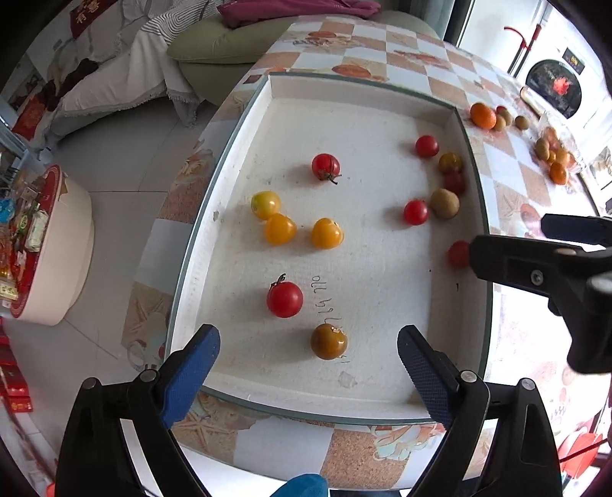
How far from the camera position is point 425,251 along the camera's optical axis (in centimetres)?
16.9

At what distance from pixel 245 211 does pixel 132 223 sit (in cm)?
99.6

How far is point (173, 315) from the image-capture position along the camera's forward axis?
0.131 meters

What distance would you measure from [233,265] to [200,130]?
112.7cm

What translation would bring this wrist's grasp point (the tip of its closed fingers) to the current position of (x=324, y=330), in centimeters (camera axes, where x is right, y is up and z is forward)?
(1.0, -0.7, 0.8)

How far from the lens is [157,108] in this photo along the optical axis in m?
1.041

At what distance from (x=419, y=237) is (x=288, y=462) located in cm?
20.2

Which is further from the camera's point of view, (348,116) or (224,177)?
(348,116)

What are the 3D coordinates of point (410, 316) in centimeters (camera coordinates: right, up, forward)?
(7.4, -4.0, 15.6)

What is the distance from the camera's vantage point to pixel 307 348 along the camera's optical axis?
0.499 ft

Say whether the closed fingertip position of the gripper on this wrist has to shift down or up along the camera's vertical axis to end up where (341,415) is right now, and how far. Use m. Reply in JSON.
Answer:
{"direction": "down", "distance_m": 0.056}

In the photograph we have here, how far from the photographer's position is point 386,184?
18.5 cm

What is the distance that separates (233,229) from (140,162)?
1217 millimetres

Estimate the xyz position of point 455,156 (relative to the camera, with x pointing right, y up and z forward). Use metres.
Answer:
(0.136, 0.096, 0.172)

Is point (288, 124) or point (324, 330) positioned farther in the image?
point (288, 124)

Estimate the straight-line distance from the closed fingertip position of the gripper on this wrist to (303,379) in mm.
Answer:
49

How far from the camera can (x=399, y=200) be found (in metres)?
0.181

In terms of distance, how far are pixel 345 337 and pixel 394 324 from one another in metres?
0.041

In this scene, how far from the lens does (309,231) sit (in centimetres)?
17.4

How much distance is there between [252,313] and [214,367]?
52 millimetres

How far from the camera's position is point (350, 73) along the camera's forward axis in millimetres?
240

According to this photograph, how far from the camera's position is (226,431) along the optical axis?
0.443 ft

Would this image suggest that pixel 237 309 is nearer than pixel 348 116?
Yes

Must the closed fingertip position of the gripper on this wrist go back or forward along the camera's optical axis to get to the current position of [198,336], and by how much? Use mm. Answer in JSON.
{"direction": "back", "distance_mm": 38}

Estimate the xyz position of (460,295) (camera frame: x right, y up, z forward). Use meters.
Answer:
(0.122, -0.027, 0.159)

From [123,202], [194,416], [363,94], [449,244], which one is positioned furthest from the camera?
[123,202]

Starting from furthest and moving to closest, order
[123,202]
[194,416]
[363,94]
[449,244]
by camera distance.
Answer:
[123,202] → [363,94] → [449,244] → [194,416]
